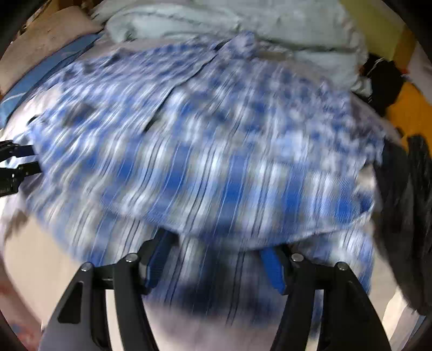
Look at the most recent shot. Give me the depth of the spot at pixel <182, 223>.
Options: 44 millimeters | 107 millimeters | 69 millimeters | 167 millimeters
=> 107 millimeters
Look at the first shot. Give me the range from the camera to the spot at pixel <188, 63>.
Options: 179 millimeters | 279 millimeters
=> 279 millimeters
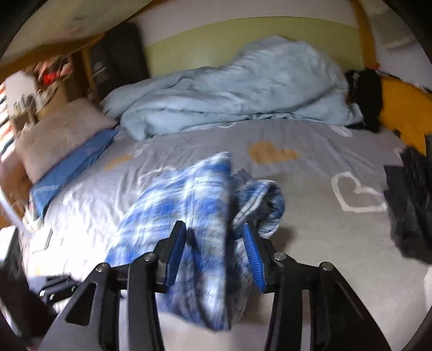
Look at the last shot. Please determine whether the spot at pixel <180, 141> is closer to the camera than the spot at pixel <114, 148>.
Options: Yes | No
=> Yes
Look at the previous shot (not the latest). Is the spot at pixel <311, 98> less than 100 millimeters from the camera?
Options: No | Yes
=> No
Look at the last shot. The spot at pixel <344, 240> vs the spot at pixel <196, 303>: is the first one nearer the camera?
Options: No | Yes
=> No
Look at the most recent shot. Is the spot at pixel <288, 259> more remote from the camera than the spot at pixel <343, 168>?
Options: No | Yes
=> No
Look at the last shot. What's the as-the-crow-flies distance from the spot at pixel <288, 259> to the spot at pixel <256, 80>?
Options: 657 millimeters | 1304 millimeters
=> 657 millimeters
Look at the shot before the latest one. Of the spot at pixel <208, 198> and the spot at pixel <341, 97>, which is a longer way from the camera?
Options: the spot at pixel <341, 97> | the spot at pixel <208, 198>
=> the spot at pixel <341, 97>
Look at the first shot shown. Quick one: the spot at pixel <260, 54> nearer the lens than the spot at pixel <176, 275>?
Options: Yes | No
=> No
